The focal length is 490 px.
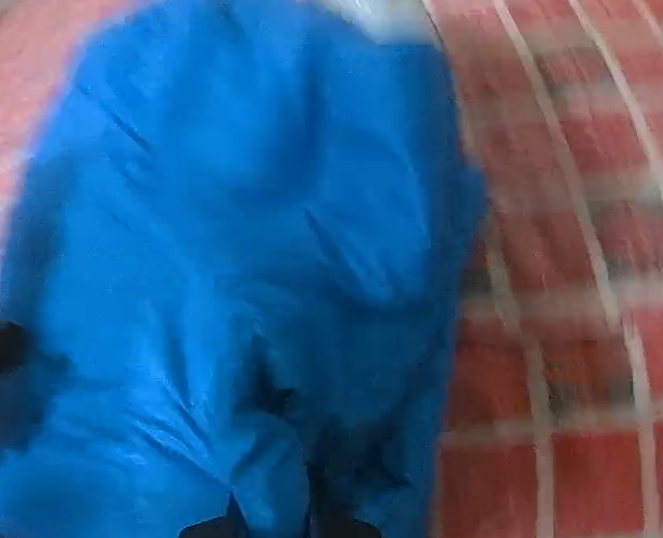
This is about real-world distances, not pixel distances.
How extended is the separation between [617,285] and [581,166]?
60 millimetres

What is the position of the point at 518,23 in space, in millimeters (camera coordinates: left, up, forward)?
(-113, 150, 254)

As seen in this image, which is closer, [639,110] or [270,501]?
[270,501]

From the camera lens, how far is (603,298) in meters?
0.19

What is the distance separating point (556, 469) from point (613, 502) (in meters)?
0.03

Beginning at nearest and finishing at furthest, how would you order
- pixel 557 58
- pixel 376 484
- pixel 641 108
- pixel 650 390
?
pixel 376 484
pixel 650 390
pixel 641 108
pixel 557 58

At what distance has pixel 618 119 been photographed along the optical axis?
21.4 centimetres

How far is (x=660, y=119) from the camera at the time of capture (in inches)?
8.11

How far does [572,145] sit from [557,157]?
0.01 metres

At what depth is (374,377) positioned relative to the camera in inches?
5.57

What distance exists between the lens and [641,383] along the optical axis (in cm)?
17.0

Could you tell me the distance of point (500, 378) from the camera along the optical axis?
191 millimetres

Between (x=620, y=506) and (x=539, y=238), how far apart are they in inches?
4.66

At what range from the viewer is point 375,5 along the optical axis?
0.29 metres

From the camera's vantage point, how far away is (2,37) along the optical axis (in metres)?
0.57

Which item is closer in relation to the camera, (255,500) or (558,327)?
(255,500)

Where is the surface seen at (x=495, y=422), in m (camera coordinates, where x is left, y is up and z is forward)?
(-0.067, -0.060, 0.185)

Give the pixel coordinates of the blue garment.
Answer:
(246, 214)
